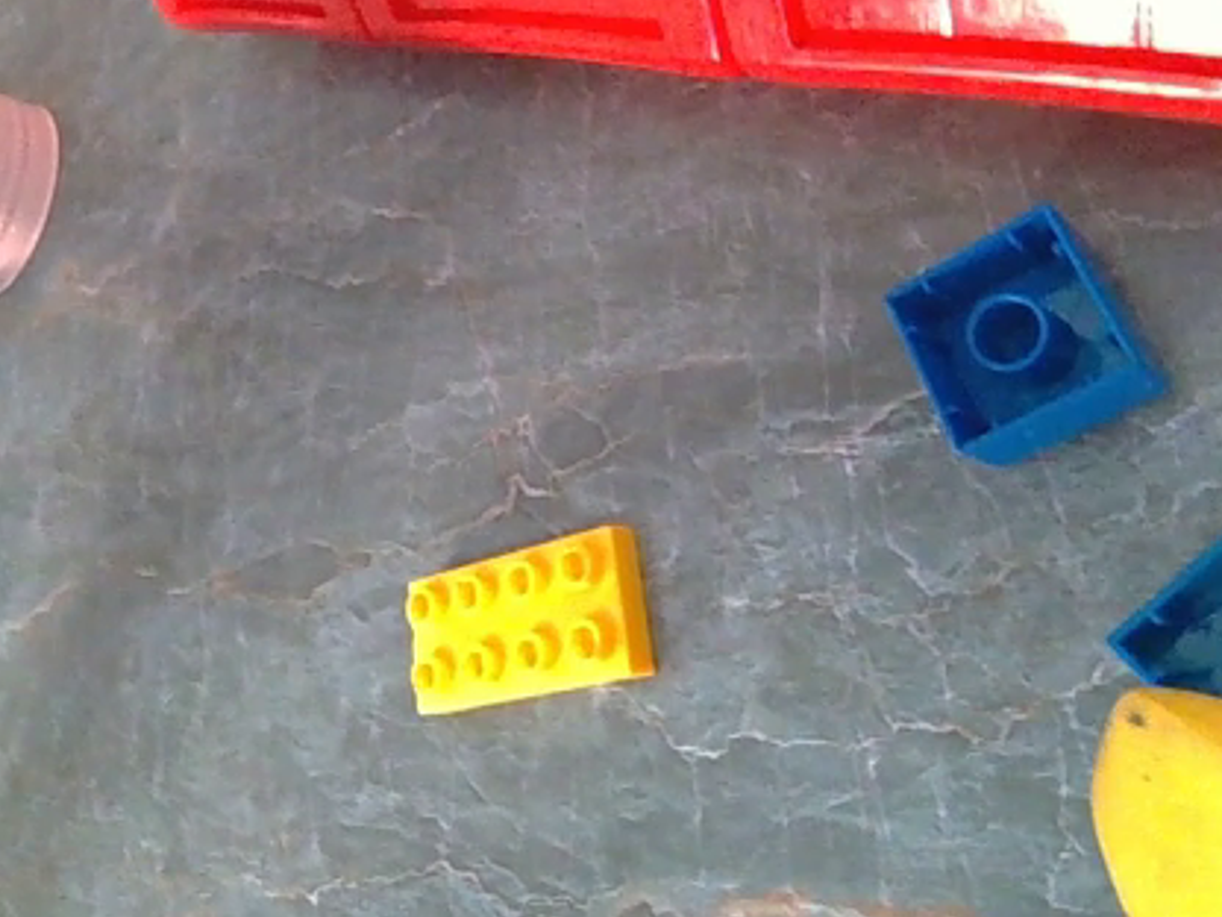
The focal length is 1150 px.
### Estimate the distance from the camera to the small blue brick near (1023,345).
195 mm.

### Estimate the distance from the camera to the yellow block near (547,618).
255 mm.

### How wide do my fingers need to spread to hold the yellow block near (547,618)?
31 mm.

